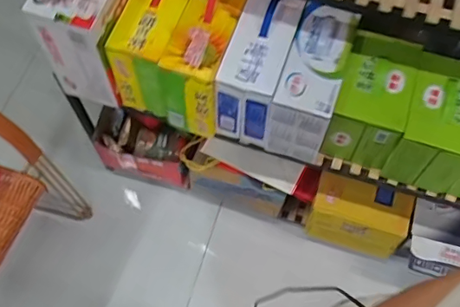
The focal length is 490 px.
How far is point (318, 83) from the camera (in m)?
0.957
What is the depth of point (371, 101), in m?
0.953
